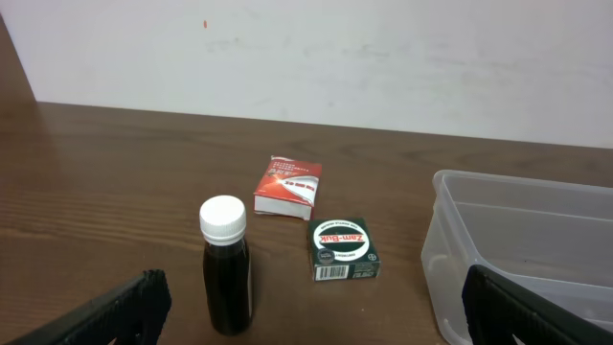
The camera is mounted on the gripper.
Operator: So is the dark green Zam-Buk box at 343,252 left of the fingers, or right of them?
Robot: right
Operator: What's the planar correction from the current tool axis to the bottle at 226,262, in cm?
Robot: 5.4 cm to the left, 7.2 cm down
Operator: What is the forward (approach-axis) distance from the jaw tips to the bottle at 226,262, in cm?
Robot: 8.9 cm
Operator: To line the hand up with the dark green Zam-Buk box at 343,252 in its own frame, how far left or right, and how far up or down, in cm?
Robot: 3.3 cm to the right, 12.5 cm down
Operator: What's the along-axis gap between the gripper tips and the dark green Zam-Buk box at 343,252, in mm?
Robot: 162 mm
